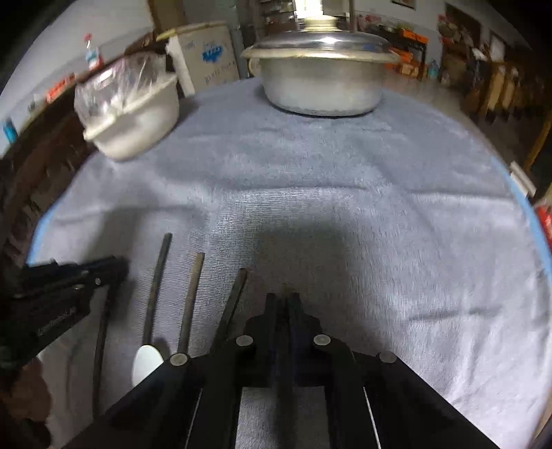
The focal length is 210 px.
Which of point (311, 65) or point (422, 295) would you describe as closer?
point (422, 295)

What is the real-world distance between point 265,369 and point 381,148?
0.21 meters

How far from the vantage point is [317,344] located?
0.07 metres

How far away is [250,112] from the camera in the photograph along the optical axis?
243 millimetres

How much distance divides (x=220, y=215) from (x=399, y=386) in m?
0.15

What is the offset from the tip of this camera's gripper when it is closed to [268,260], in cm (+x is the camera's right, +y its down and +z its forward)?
(-0.8, -2.6, 0.3)

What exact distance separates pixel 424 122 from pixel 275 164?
0.24m

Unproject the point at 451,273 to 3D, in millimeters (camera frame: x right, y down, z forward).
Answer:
(120, 21, 111)

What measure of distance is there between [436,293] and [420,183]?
100 millimetres

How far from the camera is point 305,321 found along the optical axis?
9.2cm

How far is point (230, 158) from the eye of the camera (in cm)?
19.0

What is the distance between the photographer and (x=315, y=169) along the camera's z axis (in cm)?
16.9

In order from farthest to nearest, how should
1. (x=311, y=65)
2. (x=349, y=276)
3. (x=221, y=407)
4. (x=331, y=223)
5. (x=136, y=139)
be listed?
(x=136, y=139)
(x=311, y=65)
(x=331, y=223)
(x=349, y=276)
(x=221, y=407)

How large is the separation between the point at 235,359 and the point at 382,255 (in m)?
0.11

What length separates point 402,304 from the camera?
10.8 cm

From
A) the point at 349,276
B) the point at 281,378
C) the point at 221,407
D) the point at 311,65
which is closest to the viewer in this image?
the point at 221,407

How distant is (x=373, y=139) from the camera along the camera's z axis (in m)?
0.19

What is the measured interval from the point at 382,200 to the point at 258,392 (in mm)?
154

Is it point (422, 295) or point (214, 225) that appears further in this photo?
point (214, 225)

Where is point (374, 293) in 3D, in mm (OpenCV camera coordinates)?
(56, 29, 114)

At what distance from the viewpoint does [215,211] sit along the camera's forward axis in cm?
15.7

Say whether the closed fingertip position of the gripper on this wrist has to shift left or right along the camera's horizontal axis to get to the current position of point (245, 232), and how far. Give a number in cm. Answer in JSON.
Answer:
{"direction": "left", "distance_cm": 2.5}

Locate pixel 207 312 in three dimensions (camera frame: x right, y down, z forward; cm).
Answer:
(-4.3, 4.2, 11.8)

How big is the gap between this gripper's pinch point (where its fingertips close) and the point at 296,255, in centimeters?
3.1

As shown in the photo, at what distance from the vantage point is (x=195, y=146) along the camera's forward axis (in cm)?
21.4

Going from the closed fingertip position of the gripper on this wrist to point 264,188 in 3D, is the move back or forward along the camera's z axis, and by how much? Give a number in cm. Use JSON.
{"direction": "forward", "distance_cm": 3.4}

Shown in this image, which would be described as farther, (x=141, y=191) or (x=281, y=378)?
(x=141, y=191)
